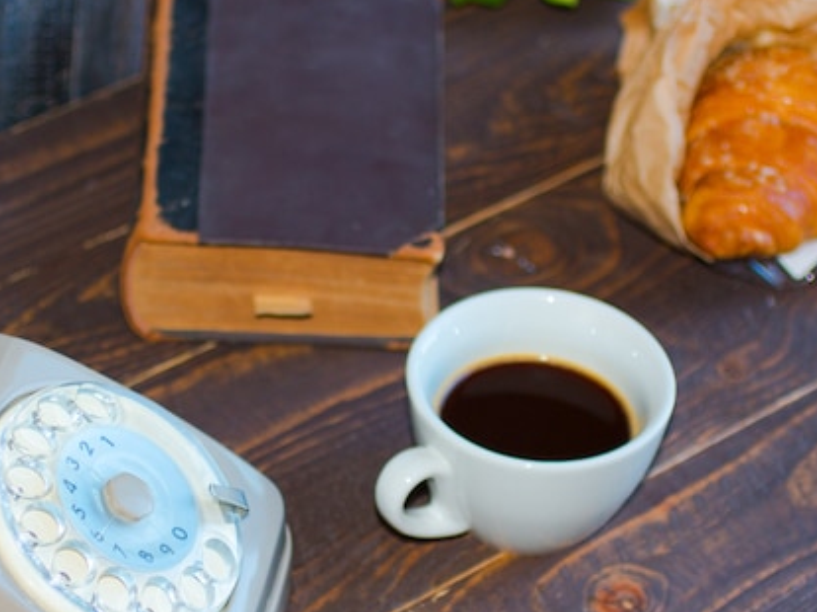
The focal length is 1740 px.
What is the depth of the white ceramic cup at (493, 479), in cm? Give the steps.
Edges: (408, 401), (676, 401)
Actual size ≈ 12.8 cm
Size in the image = 676 − 408 = 268 px
Depth = focal length × actual size / size in the image = 1740 × 12.8 / 268 = 83.1 cm
